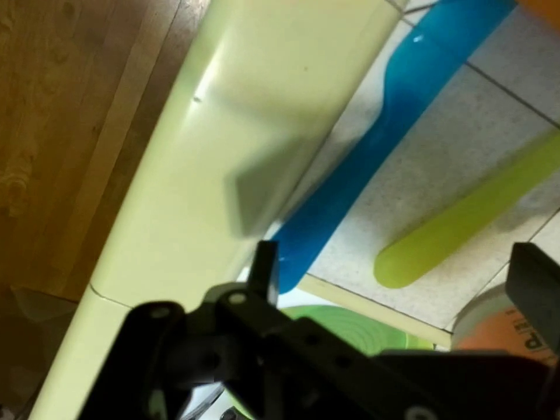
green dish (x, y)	(349, 321)
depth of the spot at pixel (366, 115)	158 millimetres
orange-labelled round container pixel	(510, 332)
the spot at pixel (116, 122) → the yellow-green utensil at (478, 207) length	1055 millimetres
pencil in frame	no
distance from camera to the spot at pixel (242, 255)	182 millimetres
